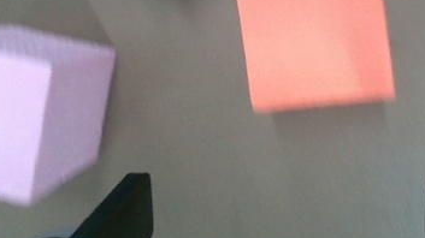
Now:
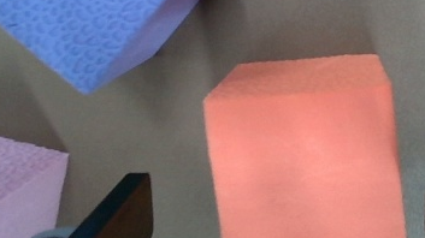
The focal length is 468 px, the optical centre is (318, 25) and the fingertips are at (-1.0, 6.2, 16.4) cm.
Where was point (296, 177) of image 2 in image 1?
[306, 22]
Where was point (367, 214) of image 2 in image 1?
[362, 52]
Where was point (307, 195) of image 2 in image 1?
[315, 36]
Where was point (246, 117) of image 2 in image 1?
out of view
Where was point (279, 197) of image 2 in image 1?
[293, 38]
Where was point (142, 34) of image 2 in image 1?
out of view
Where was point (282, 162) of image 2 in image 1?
[295, 11]
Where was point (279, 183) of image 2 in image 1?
[293, 27]
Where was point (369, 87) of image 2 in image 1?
out of view
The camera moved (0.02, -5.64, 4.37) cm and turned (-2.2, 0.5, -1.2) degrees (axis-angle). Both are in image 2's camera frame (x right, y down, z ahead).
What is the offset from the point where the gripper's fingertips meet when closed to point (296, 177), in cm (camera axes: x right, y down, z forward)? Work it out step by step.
In image 1: (306, 22)
Lens distortion: small
Corrected for the turn = (306, 22) rotated by (2.2, -0.5, 1.2) degrees = (302, 4)
Disparity in y = 4 - 177 = -173 px
Pixels from centre = 4 - 25 = -21 px
Depth = (focal length × move down - pixels from centre × move ahead) / disparity = (468 × (-5.64) - (-21) × 4.37) / (-173) = (-2639.52 - (-91.77)) / (-173) = -2547.75 / (-173) = 14.7 cm
Right of the camera = (x - centre x) × depth / focal length = (296 - 318) × 14.7 / 468 = -0.7 cm
Down from the camera = (y - centre y) × depth / focal length = (177 - 25) × 14.7 / 468 = 4.8 cm
Offset = (right, down, depth) - fingertips = (-0.7, 4.8, 14.7) - (-1.0, 6.2, 16.4) = (0.3, -1.4, -1.7) cm
If I closed now, would that point be between the fingertips? maybe
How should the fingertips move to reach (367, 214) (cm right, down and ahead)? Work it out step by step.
In image 1: (362, 52)
Lens distortion: small
Corrected for the turn = (362, 52) rotated by (2.2, -0.5, 1.2) degrees = (357, 35)
Disparity in y = 35 - 214 = -179 px
Pixels from centre = 35 - 25 = 10 px
Depth = (focal length × move down - pixels from centre × move ahead) / disparity = (468 × (-5.64) - 10 × 4.37) / (-179) = (-2639.52 - 43.7) / (-179) = -2683.22 / (-179) = 15.0 cm
Right of the camera = (x - centre x) × depth / focal length = (367 - 318) × 15.0 / 468 = 1.6 cm
Down from the camera = (y - centre y) × depth / focal length = (214 - 25) × 15.0 / 468 = 6.1 cm
Offset = (right, down, depth) - fingertips = (1.6, 6.1, 15.0) - (-1.0, 6.2, 16.4) = (2.6, -0.1, -1.4) cm
If I closed now, would that point be between the fingertips? maybe
